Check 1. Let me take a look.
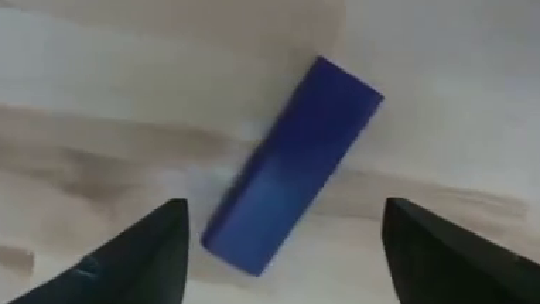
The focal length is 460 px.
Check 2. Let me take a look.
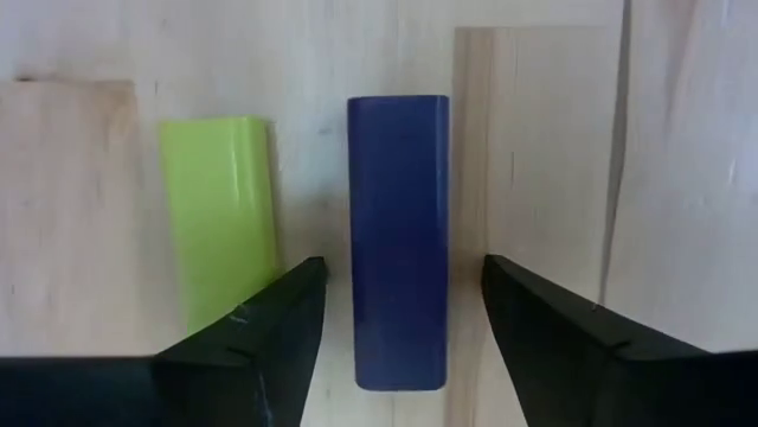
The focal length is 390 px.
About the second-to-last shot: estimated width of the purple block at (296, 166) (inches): 1.0
